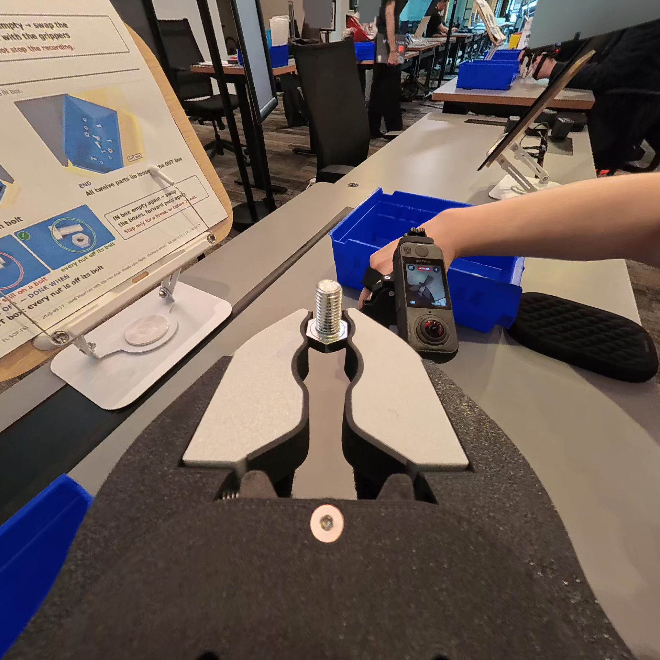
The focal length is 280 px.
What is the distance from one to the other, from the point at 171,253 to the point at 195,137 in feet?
0.512

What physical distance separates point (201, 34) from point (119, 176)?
584.1 cm

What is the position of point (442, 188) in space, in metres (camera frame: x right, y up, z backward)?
(0.353, 0.444, -0.870)

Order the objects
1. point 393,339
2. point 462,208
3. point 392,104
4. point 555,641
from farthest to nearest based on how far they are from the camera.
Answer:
point 392,104 → point 462,208 → point 393,339 → point 555,641

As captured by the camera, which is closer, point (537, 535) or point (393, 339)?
point (537, 535)

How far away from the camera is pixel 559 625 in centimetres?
3.9

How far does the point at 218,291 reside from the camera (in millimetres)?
505

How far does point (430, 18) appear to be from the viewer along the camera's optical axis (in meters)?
4.202

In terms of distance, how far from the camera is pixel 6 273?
9.02 inches

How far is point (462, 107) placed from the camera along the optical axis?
1607 millimetres

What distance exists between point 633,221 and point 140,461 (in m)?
0.444

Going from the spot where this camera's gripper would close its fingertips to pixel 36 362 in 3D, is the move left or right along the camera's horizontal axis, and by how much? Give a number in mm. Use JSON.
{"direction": "left", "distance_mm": 262}

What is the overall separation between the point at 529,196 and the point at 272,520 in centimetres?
39.8

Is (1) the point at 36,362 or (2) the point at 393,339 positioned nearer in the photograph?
(2) the point at 393,339

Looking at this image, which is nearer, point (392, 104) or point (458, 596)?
point (458, 596)

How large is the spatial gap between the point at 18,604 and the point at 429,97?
678.5cm

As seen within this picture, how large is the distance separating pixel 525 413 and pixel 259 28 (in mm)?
1143

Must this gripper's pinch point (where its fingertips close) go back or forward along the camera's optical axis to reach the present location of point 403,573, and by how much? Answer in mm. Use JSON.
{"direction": "back", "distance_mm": 100}

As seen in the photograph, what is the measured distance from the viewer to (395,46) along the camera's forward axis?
3.075 meters

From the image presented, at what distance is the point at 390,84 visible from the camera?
3418 millimetres

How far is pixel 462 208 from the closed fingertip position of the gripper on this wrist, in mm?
277

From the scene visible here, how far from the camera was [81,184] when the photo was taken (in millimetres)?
264

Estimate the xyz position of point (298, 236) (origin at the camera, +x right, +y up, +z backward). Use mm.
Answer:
(-71, 215, -634)

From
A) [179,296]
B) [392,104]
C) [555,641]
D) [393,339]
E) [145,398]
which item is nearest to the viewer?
[555,641]

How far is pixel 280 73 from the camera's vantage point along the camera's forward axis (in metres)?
1.849

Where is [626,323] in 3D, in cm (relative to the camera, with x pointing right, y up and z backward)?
(44.1, 0.9, -41.1)

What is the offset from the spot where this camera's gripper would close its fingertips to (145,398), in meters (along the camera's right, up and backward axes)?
(-0.241, -0.098, -0.218)
